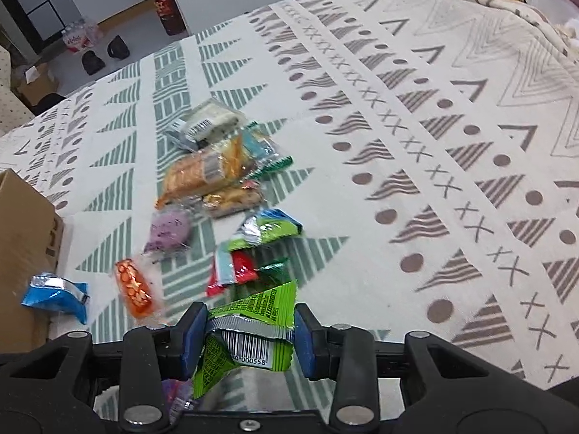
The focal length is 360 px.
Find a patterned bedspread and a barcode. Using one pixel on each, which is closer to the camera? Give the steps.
Patterned bedspread: pixel (456, 181), depth ≈ 26.0 cm
Barcode: pixel (249, 349), depth ≈ 12.8 cm
Depths: 12.8 < 26.0
Closer to the camera: barcode
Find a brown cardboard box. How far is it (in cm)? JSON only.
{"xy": [1, 235], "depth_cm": 27.5}
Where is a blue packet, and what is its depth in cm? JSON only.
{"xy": [49, 292], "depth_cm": 28.0}
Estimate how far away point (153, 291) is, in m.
0.295
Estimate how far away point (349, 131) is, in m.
0.336
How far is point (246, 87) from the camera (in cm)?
43.9
